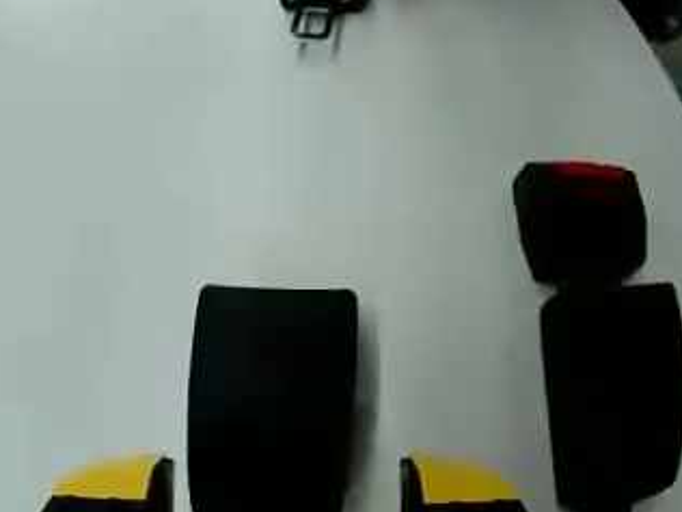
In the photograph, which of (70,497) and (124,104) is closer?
(70,497)

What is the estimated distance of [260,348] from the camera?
12.2 cm

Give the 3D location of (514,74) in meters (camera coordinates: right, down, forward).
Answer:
(0.089, -0.088, 0.204)

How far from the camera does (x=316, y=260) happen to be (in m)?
0.164

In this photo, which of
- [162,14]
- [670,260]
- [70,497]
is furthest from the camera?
[162,14]

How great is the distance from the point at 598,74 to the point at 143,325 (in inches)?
9.96

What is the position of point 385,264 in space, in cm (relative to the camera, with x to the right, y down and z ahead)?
(1.6, 0.3, 16.3)

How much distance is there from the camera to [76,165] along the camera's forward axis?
0.590ft

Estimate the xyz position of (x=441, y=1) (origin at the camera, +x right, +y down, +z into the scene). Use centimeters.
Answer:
(6.1, -14.2, 22.7)

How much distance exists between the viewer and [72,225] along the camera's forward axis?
16.8cm

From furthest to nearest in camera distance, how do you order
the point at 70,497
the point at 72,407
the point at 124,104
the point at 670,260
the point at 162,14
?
1. the point at 162,14
2. the point at 124,104
3. the point at 670,260
4. the point at 72,407
5. the point at 70,497

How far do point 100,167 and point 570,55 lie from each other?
24.8 centimetres

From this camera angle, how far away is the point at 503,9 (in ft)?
0.741

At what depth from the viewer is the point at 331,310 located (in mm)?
128

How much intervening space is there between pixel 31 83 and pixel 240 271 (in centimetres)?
17.9

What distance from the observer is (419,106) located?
7.60 inches

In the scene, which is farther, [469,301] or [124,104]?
[124,104]

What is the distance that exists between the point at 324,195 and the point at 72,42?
189mm

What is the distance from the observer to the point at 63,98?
7.77 inches

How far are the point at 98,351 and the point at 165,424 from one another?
1.50 inches

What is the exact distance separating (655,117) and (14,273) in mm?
324

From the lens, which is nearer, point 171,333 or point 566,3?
point 171,333

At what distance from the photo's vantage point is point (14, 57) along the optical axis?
0.706ft
